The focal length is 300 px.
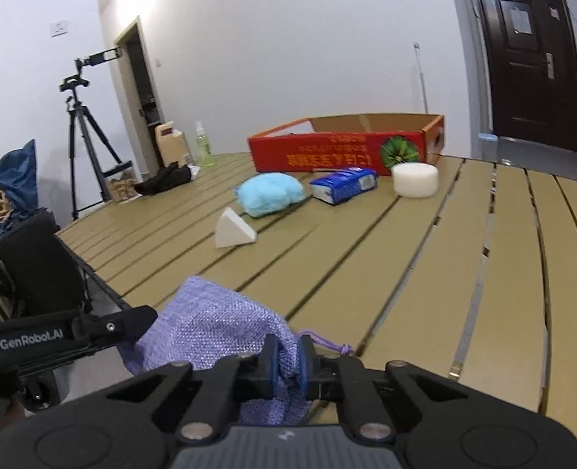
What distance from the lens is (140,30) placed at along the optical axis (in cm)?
254.7

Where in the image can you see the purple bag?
(213, 323)

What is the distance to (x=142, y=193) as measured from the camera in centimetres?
67.2

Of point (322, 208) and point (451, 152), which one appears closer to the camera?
point (322, 208)

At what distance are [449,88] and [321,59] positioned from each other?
78.8 cm

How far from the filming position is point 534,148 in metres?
2.505

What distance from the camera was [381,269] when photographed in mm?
241

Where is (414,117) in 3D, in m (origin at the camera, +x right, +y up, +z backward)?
(0.262, 0.253, -0.570)

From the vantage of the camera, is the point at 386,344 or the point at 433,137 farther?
the point at 433,137

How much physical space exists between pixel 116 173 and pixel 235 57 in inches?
71.80

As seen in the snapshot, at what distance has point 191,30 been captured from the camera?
7.064ft

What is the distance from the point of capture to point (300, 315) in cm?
21.2

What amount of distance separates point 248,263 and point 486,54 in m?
3.977

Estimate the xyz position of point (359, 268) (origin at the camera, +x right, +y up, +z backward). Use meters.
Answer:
(0.060, -0.028, -0.249)

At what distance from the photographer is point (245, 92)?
216.5 centimetres

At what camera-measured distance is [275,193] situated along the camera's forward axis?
0.373 metres

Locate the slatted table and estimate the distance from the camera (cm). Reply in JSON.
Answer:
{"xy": [430, 270], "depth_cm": 22.8}

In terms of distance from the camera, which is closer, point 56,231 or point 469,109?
point 56,231

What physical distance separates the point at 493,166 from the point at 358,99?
4.619 feet

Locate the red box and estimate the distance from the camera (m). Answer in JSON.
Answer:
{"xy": [340, 153], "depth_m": 0.472}
